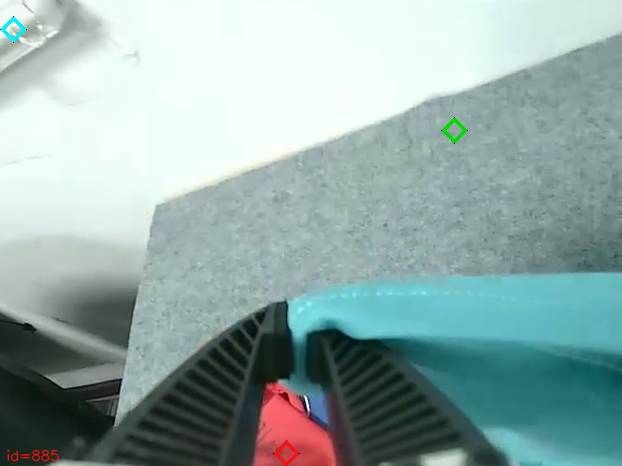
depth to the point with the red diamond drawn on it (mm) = 349
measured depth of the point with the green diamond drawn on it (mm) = 469
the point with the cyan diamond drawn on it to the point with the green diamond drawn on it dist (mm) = 404
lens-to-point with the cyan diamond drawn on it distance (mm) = 441
